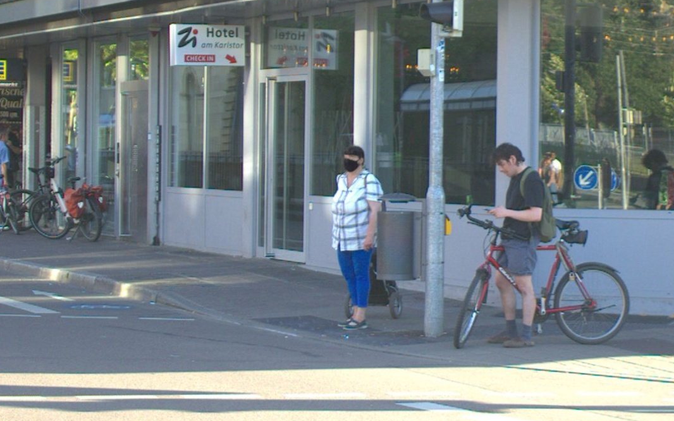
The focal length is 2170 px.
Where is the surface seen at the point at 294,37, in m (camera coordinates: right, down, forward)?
(-0.52, -2.11, 26.69)

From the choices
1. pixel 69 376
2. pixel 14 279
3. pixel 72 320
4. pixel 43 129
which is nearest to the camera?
pixel 69 376

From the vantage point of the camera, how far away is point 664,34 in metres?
23.6

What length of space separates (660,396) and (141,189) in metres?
17.6

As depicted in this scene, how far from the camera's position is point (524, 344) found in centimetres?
1755

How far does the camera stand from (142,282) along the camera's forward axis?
76.3 ft

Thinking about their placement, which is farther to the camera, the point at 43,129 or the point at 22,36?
the point at 43,129

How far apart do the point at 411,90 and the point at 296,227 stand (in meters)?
3.35

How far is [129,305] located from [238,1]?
18.4 feet

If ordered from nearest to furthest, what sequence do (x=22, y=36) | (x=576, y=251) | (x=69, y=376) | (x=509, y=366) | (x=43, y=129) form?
(x=69, y=376) < (x=509, y=366) < (x=576, y=251) < (x=22, y=36) < (x=43, y=129)

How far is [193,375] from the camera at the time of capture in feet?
47.9

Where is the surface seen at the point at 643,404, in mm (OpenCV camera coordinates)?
(1958, 1230, 13813)

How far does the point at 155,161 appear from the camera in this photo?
101 feet

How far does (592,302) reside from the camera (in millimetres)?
17791

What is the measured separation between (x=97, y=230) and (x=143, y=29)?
3240 millimetres

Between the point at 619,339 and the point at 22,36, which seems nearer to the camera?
the point at 619,339

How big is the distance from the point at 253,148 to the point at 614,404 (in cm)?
1654

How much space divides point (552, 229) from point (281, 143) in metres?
9.26

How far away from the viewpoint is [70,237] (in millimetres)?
30536

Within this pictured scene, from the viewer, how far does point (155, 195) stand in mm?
31290

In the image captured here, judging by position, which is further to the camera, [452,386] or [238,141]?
[238,141]

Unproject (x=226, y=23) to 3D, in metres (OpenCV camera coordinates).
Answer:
(-1.35, -2.26, 26.37)

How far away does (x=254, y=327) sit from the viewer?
19050mm
